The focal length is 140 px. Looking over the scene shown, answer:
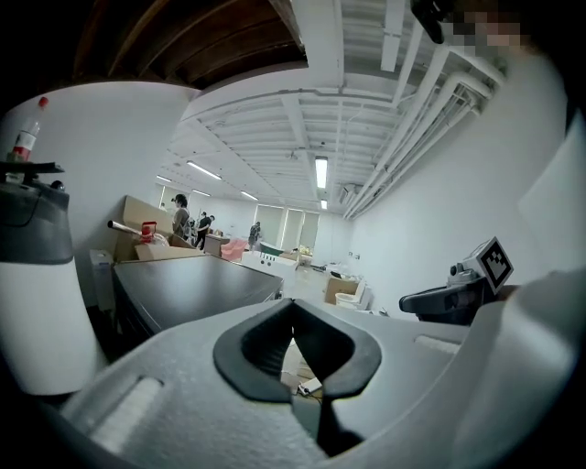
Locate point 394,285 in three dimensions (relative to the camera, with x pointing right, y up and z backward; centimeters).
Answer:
(146.7, -76.3, -164.5)

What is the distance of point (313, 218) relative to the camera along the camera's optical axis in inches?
206.64

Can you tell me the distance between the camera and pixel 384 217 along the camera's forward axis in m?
2.524

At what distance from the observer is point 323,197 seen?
4441mm

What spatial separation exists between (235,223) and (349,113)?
5.186 meters

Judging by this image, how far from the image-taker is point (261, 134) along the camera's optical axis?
2051 millimetres

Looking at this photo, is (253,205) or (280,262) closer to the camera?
(280,262)

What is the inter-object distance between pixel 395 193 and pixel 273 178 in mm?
3242

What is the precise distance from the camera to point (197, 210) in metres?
5.382

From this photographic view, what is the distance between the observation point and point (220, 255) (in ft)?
14.161

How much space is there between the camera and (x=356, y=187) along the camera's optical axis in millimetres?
3185

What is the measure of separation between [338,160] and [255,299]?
9.072 ft

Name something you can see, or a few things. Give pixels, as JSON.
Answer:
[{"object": "white machine", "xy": [37, 311]}]

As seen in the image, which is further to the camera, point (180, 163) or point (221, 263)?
point (180, 163)

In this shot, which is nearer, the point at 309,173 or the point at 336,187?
the point at 309,173

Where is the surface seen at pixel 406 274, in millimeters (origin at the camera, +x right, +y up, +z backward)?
(1462, -540, -1433)

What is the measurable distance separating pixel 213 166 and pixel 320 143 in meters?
3.261

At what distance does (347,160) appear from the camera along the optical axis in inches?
92.40
